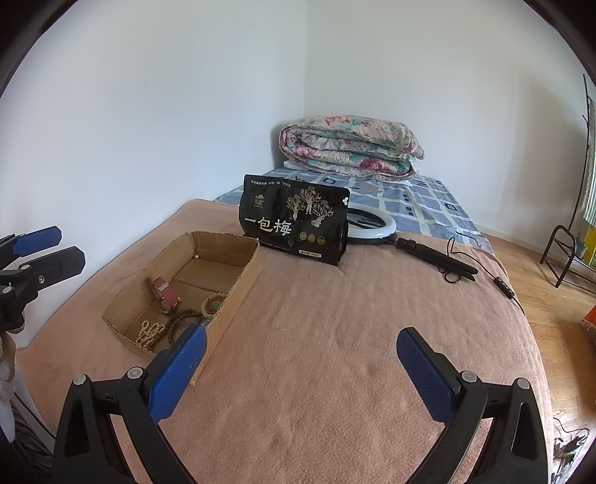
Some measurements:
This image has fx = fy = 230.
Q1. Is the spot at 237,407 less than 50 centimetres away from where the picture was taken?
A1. Yes.

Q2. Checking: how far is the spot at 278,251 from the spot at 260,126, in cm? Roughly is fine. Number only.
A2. 81

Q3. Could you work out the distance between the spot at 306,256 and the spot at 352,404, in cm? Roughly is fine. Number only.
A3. 30

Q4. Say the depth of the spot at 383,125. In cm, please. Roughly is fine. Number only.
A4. 92

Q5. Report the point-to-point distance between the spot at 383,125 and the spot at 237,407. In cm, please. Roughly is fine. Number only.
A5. 118

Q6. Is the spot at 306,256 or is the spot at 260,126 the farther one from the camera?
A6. spot at 260,126

